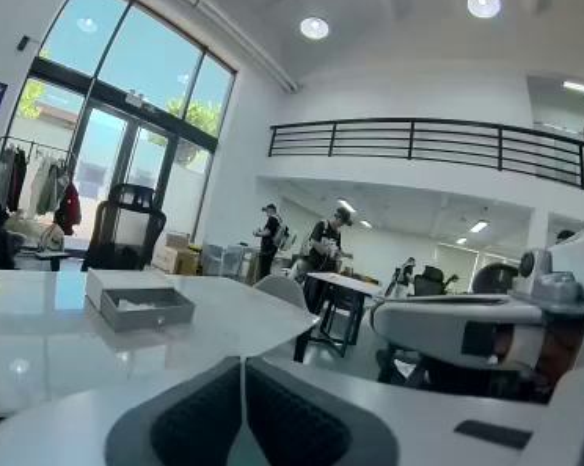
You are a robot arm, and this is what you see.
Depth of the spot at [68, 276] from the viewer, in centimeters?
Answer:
The range from the camera to the spot at [68, 276] is 57.3cm.
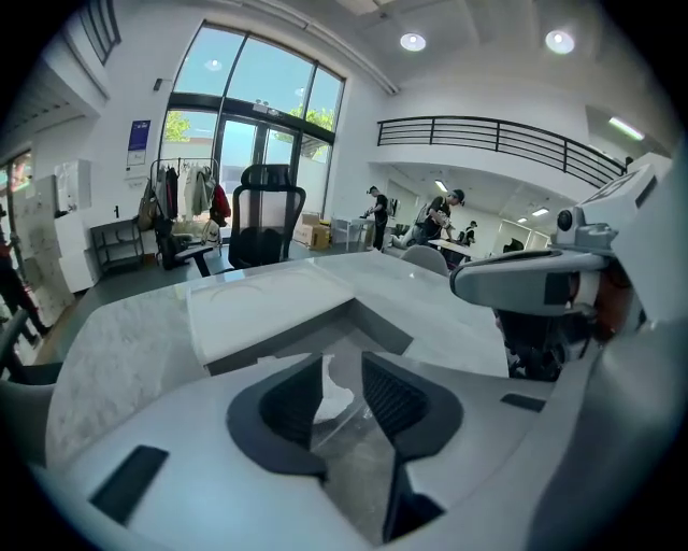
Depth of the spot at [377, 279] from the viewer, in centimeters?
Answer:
The range from the camera to the spot at [377, 279] is 55.6cm.
